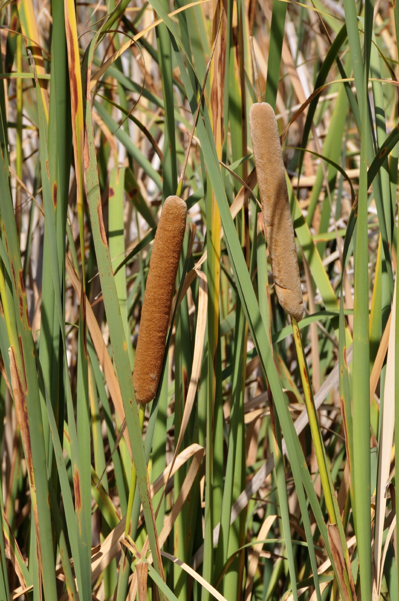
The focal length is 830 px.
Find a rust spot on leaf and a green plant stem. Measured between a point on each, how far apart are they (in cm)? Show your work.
Rust spot on leaf: at (101, 223), depth: about 68.6 cm
Green plant stem: at (312, 422), depth: about 69.2 cm
Difference in the image plane: about 24.1 cm
Depth difference = 69.2 - 68.6 = 0.6 cm
Distance = sqrt(difference in the image plane^2 + depth difference^2) = sqrt(24.1^2 + 0.6^2) = 24.1 cm
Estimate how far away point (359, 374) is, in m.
0.71
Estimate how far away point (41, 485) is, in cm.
72.4
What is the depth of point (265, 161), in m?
0.65
